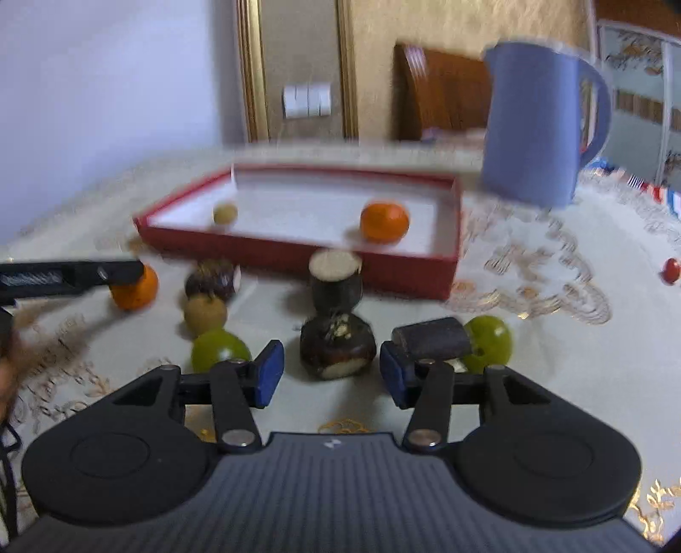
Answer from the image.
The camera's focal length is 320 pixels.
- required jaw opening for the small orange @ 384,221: 4.3 centimeters
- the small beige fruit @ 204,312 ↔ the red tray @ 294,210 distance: 20.0 centimeters
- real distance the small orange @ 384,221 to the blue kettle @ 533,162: 24.8 centimeters
